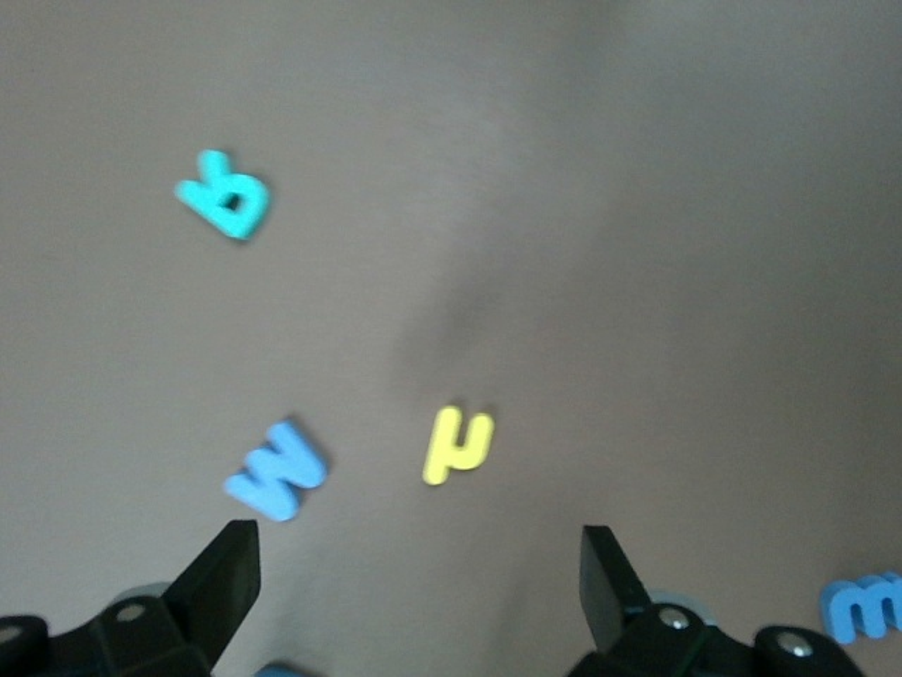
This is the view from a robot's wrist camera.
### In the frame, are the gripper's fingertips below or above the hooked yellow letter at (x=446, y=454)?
below

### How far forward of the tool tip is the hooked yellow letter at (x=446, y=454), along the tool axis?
73 mm

